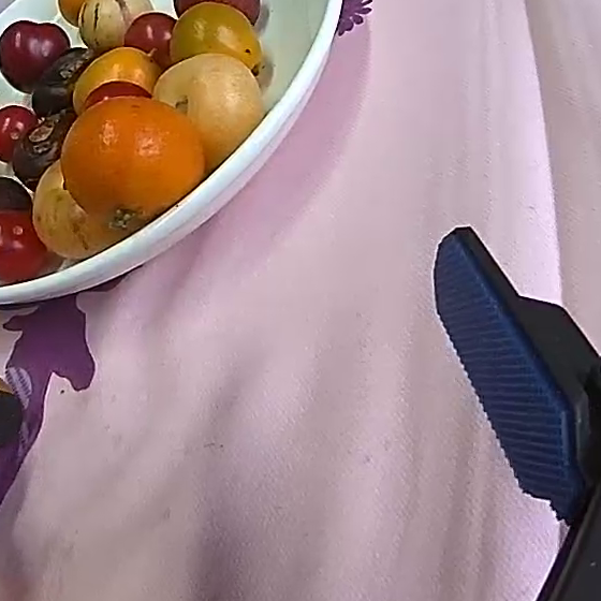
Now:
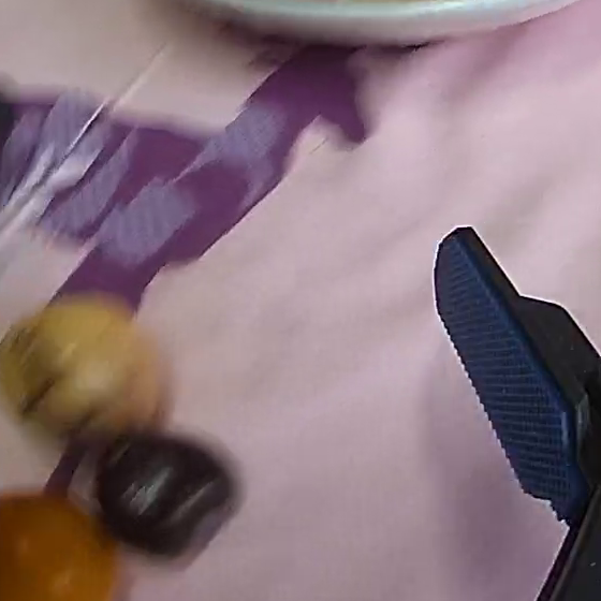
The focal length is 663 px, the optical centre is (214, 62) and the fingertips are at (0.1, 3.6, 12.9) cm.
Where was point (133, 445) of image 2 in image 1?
out of view
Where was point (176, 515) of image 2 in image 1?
out of view
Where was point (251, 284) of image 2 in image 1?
[32, 525]
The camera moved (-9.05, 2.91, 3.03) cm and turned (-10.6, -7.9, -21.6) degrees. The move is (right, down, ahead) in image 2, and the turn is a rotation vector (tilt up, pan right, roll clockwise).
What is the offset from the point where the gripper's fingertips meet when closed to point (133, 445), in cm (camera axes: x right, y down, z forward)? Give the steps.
Match in image 1: out of view, so can't triangulate
Depth by eye ≈ 12.9 cm
Right of the camera ≈ -1.8 cm
Down from the camera ≈ 8.5 cm
Offset = (right, down, depth) − fingertips = (-1.8, 8.5, 12.9) − (0.1, 3.6, 12.9) = (-1.9, 4.9, 0.0) cm
If I closed now, would that point be between the fingertips? no
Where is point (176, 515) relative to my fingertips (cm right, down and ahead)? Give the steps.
Match in image 1: out of view, so can't triangulate
Depth by eye ≈ 11.6 cm
Right of the camera ≈ -0.8 cm
Down from the camera ≈ 9.6 cm
Offset = (right, down, depth) − fingertips = (-0.8, 9.6, 11.6) − (0.1, 3.6, 12.9) = (-0.9, 6.0, -1.3) cm
If I closed now, would that point be between the fingertips? no
